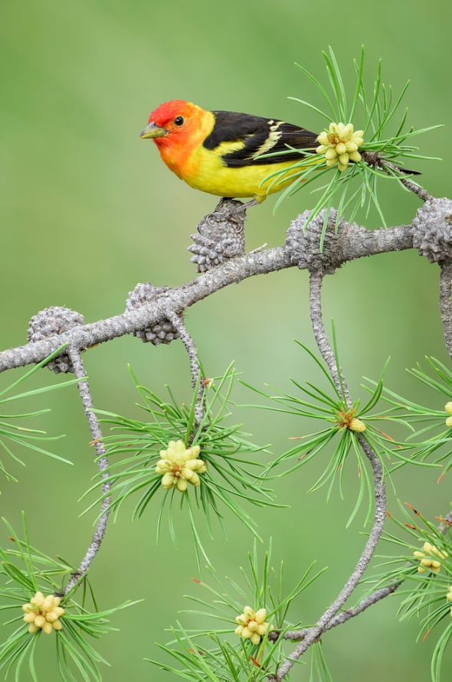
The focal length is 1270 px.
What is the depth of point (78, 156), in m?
1.105
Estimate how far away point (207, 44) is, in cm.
109.3
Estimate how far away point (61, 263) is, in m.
1.108
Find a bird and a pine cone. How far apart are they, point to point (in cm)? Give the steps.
Bird: pixel (228, 148), depth ≈ 88.9 cm
Pine cone: pixel (219, 236), depth ≈ 75.7 cm
Gap in the image plane ≈ 7.2 cm
Depth gap = 88.9 − 75.7 = 13.2 cm
Total distance = √(gap in the image plane² + depth gap²) = √(7.2² + 13.2²) = 15.0 cm
